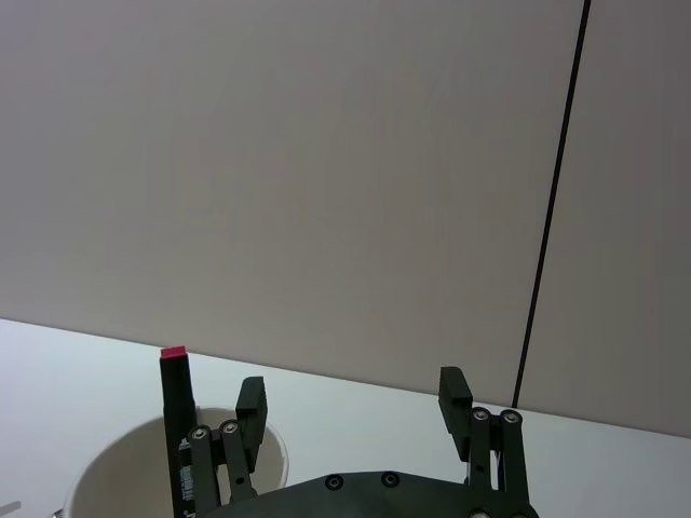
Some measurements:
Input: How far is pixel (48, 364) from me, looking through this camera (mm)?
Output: 457 millimetres.
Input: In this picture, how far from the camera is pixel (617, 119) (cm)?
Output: 29.1 centimetres.
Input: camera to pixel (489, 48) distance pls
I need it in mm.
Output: 295 millimetres.
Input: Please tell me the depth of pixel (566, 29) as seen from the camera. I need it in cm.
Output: 27.9 centimetres.
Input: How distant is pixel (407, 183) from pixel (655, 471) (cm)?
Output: 29.6 centimetres.
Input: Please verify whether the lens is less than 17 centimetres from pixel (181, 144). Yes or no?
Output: No.
